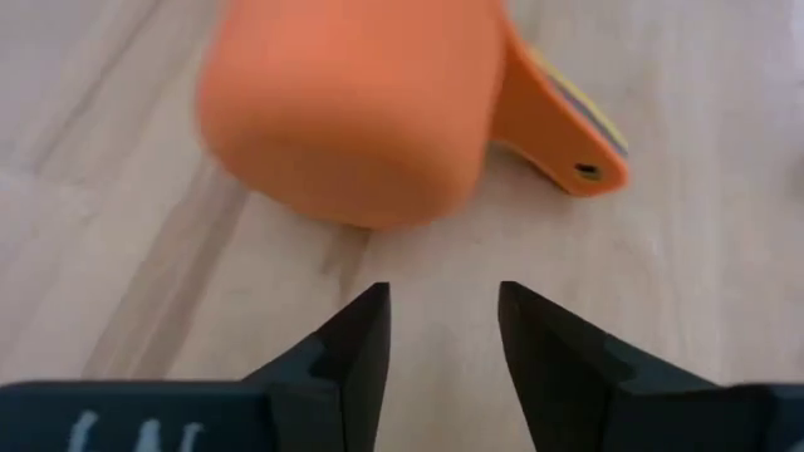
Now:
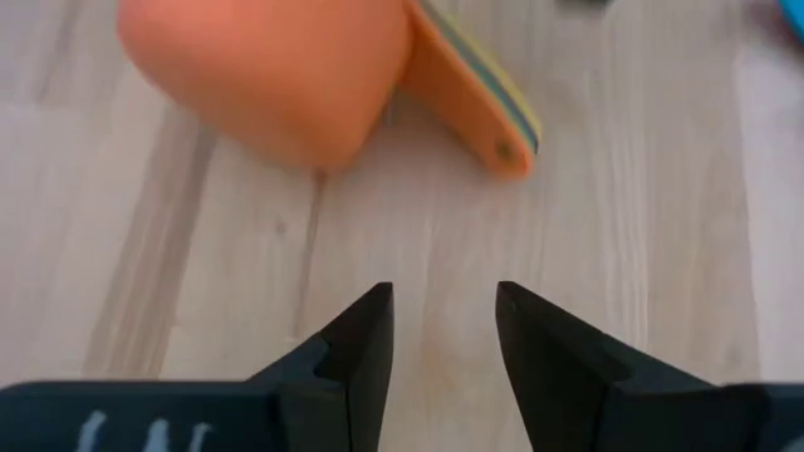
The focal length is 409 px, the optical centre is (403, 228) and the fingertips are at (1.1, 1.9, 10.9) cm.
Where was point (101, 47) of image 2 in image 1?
[121, 117]
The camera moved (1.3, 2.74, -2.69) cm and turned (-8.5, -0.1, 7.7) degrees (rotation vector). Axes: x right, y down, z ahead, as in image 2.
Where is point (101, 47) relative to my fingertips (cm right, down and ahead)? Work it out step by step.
Match in image 1: (121, 117)
Lens distortion: small
Without the rotation = (121, 117) rotated by (8.5, 0.1, -7.7) degrees = (92, 91)
Shift in y = 91 - 47 = 44 px
Pixels from centre = 91 - 228 = -137 px
Depth = (focal length · move down - pixels from centre · move ahead) / shift = (409 · 2.74 - (-137) · (-2.69)) / 44 = (1120.66 - 368.53) / 44 = 752.13 / 44 = 17.1 cm
Right of the camera ≈ -12.9 cm
Down from the camera ≈ -7.7 cm
From the fingertips = (right, down, depth) - fingertips = (-12.9, -7.7, 17.1) - (1.1, 1.9, 10.9) = (-14.0, -9.6, 6.2) cm
Would closing now pinch that exact spot? no
